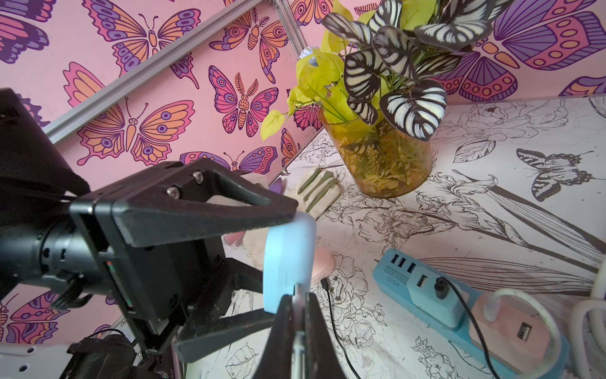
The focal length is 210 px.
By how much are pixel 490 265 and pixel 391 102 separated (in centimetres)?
21.0

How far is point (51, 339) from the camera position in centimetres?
50.9

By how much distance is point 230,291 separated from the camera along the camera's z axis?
0.162 meters

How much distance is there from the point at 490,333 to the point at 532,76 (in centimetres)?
44.6

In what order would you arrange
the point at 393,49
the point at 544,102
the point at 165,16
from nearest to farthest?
the point at 393,49
the point at 544,102
the point at 165,16

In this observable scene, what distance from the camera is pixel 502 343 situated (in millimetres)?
157

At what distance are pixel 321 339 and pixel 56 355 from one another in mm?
388

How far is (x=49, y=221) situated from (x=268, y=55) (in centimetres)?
65.5

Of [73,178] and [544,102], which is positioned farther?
[544,102]

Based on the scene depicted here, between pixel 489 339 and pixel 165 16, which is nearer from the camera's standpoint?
pixel 489 339

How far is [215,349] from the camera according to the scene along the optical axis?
5.06 inches

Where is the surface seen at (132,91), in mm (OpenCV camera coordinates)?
(-385, -206, 497)

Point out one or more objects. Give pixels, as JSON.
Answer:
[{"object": "plug", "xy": [299, 291]}]

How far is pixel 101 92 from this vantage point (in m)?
0.448

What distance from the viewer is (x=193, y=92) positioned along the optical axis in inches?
22.23

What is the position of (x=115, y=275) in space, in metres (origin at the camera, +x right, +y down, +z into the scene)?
(-0.093, 0.043, 0.109)

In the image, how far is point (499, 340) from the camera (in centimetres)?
15.7

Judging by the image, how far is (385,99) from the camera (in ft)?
0.758
